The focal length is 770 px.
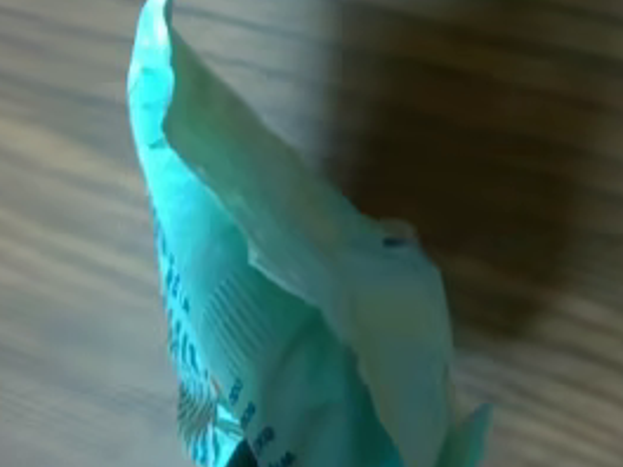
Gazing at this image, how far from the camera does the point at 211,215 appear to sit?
0.308 ft

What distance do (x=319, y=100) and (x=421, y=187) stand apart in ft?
0.095

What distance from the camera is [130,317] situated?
204 mm

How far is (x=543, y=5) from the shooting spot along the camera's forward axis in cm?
14.2

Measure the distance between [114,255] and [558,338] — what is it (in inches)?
4.33

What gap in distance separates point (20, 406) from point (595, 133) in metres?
0.180

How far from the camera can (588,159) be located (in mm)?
154

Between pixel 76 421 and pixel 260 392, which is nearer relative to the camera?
pixel 260 392

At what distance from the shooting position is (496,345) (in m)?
0.182

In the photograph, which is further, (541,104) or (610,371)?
(610,371)

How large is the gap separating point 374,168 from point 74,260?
84 millimetres

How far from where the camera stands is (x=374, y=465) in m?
0.076

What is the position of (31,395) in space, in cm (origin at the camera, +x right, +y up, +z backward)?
(-8.2, -4.7, -22.9)

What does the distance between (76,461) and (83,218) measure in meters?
0.088

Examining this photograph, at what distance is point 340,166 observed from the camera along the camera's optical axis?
0.168 metres

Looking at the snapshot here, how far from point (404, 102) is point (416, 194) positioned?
0.84 inches

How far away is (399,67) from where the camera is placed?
0.506 feet

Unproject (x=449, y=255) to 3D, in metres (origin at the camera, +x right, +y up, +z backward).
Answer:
(0.031, -0.005, -0.173)

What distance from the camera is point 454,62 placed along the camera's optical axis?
0.151m

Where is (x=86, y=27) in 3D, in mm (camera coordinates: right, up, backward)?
(-49, 45, -166)

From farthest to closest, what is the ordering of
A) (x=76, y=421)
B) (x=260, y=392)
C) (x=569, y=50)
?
(x=76, y=421) > (x=569, y=50) > (x=260, y=392)

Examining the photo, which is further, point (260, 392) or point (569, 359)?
point (569, 359)

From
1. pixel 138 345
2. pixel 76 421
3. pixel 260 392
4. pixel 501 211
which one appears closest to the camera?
pixel 260 392
